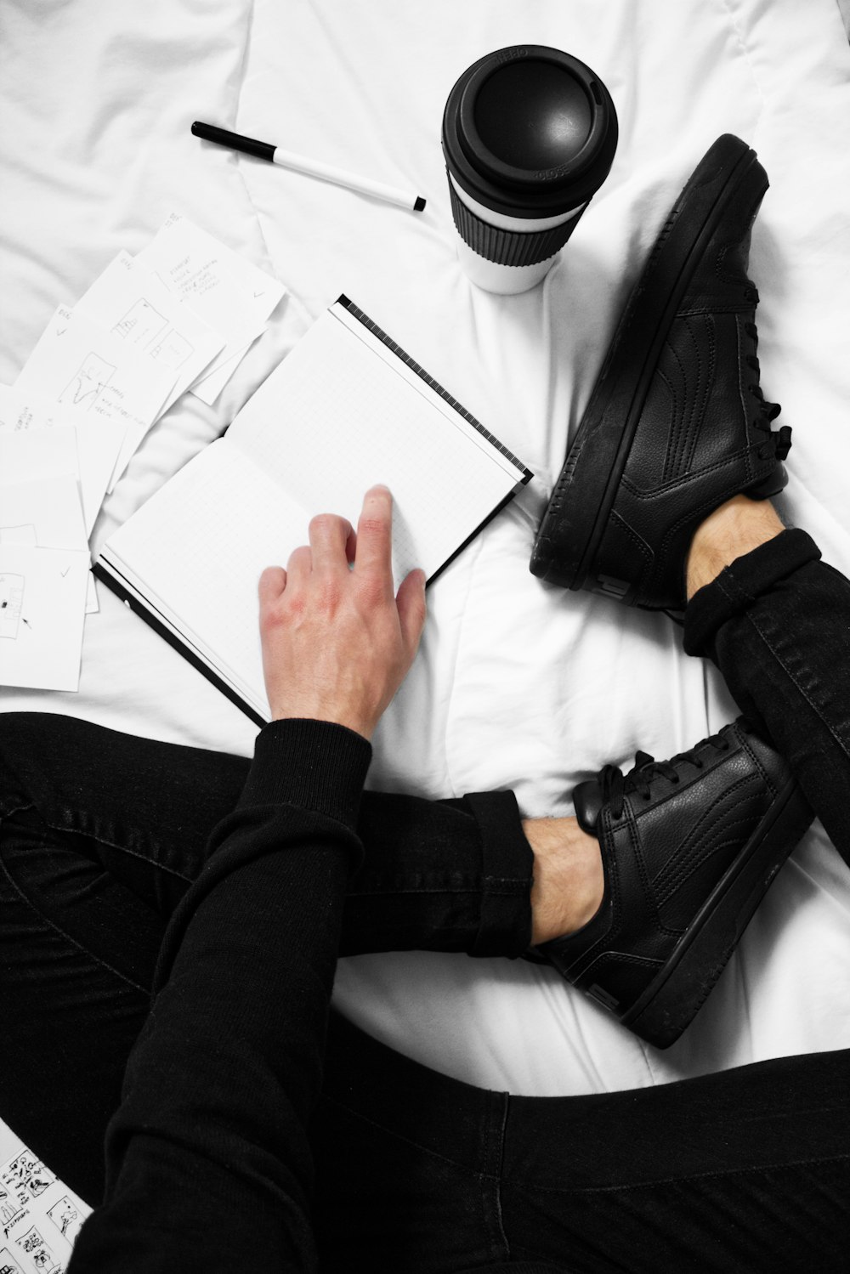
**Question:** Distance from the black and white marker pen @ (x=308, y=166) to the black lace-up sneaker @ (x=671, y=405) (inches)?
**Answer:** Roughly 10.6 inches.

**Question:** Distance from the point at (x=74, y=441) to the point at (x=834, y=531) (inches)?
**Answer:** Roughly 18.7 inches.

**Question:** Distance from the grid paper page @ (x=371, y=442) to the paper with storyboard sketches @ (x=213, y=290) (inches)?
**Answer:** Roughly 5.5 inches.

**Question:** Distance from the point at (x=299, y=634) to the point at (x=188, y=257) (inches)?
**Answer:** Roughly 10.0 inches.

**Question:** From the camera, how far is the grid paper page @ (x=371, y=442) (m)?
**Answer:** I'd say 0.668 metres.

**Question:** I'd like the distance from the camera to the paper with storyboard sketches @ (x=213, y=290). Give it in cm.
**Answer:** The depth is 67.9 centimetres.

